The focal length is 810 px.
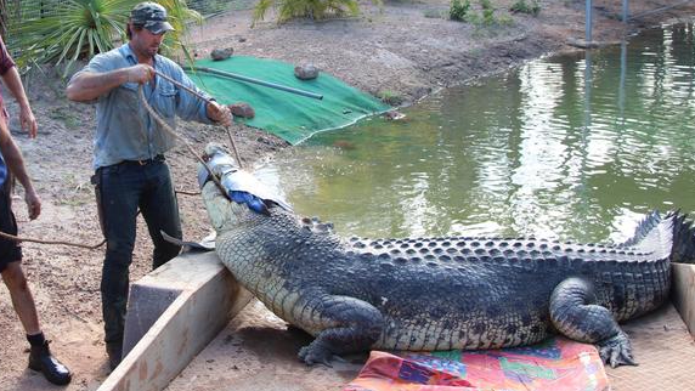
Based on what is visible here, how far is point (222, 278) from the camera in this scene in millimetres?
4018

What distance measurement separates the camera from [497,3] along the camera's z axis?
58.8ft

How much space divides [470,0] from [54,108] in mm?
12021

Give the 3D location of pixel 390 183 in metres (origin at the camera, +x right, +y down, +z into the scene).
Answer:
(0.41, -0.11, 7.82)

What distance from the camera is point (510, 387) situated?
11.1 feet

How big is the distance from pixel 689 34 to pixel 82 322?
49.6 ft

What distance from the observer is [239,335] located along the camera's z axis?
399 cm

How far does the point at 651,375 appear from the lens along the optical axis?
3516 mm

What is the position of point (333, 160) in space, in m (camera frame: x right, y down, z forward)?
(-0.15, -0.37, 8.66)

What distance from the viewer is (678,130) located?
922 centimetres

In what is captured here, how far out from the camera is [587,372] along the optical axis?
11.3 feet

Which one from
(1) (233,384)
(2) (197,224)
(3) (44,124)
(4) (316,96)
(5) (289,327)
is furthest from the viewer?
(4) (316,96)

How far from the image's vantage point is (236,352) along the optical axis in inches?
148

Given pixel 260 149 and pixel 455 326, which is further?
pixel 260 149

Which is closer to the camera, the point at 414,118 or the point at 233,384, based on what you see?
the point at 233,384

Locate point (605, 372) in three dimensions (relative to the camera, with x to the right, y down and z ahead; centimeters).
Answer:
(111, 76, 351)

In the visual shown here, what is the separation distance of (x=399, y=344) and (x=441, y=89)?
8.86 metres

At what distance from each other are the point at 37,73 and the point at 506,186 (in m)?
4.81

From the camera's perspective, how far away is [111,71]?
3758 millimetres

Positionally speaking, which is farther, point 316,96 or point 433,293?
point 316,96

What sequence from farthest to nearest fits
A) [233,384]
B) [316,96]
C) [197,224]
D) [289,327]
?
1. [316,96]
2. [197,224]
3. [289,327]
4. [233,384]

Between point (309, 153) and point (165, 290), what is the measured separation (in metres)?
5.28

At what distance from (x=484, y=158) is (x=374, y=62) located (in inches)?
163
